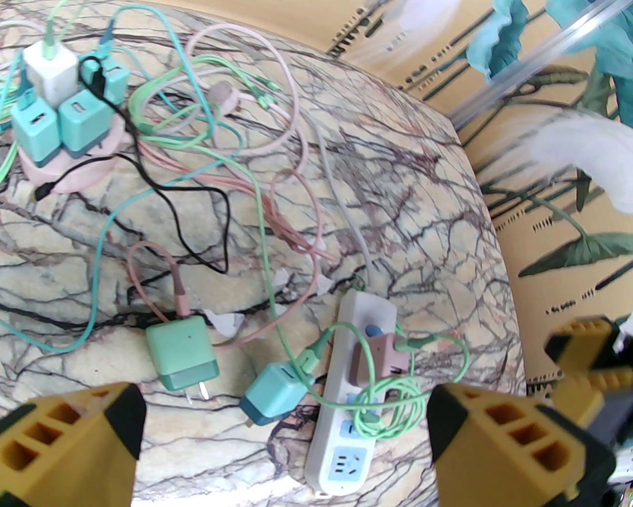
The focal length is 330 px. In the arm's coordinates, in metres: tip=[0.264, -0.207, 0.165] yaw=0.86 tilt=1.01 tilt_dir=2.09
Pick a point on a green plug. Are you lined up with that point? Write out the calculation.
Green plug: at (183, 352)
Where the gripper would land if it went straight down: (179, 390)
Error right in the image: about 0.001 m
Error up in the image: about 0.027 m
Image right, in the arm's axes = (cos(yaw), sin(yaw)) = (cos(0.86), sin(0.86)) = (0.652, 0.758)
Image up, in the arm's axes = (-sin(yaw), cos(yaw)) = (-0.758, 0.652)
Move = error right * image right + error up * image up = 0.001 * (0.652, 0.758) + 0.027 * (-0.758, 0.652) = (-0.020, 0.018) m
Target = tip + move = (0.264, -0.207) + (-0.020, 0.018) = (0.244, -0.189) m
Distance to move = sqrt((-0.020)^2 + 0.018^2) = 0.027 m
Lined up (within 0.02 m)? 0.027 >= 0.02, so no
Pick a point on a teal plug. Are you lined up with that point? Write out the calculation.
Teal plug: at (274, 396)
Where the gripper would land if it went straight down: (179, 390)
Error right in the image: about 0.062 m
Error up in the image: about -0.001 m
Image right, in the arm's axes = (cos(yaw), sin(yaw)) = (cos(0.86), sin(0.86)) = (0.652, 0.758)
Image up, in the arm's axes = (-sin(yaw), cos(yaw)) = (-0.758, 0.652)
Move = error right * image right + error up * image up = 0.062 * (0.652, 0.758) + (-0.001) * (-0.758, 0.652) = (0.041, 0.046) m
Target = tip + move = (0.264, -0.207) + (0.041, 0.046) = (0.305, -0.161) m
Distance to move = sqrt(0.041^2 + 0.046^2) = 0.062 m
Lined up (within 0.02 m)? 0.062 >= 0.02, so no
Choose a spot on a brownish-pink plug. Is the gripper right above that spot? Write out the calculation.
Brownish-pink plug: at (378, 359)
Where the gripper would land if it went straight down: (179, 390)
Error right in the image: about 0.134 m
Error up in the image: about 0.023 m
Image right, in the arm's axes = (cos(yaw), sin(yaw)) = (cos(0.86), sin(0.86)) = (0.652, 0.758)
Image up, in the arm's axes = (-sin(yaw), cos(yaw)) = (-0.758, 0.652)
Move = error right * image right + error up * image up = 0.134 * (0.652, 0.758) + 0.023 * (-0.758, 0.652) = (0.070, 0.117) m
Target = tip + move = (0.264, -0.207) + (0.070, 0.117) = (0.334, -0.090) m
Distance to move = sqrt(0.070^2 + 0.117^2) = 0.136 m
Lined up (within 0.02 m)? 0.136 >= 0.02, so no
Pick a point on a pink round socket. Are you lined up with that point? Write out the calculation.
Pink round socket: at (65, 169)
Where the gripper would land if it went straight down: (179, 390)
Error right in the image: about -0.111 m
Error up in the image: about 0.142 m
Image right, in the arm's axes = (cos(yaw), sin(yaw)) = (cos(0.86), sin(0.86)) = (0.652, 0.758)
Image up, in the arm's axes = (-sin(yaw), cos(yaw)) = (-0.758, 0.652)
Move = error right * image right + error up * image up = -0.111 * (0.652, 0.758) + 0.142 * (-0.758, 0.652) = (-0.180, 0.008) m
Target = tip + move = (0.264, -0.207) + (-0.180, 0.008) = (0.084, -0.199) m
Distance to move = sqrt((-0.180)^2 + 0.008^2) = 0.180 m
Lined up (within 0.02 m)? 0.180 >= 0.02, so no
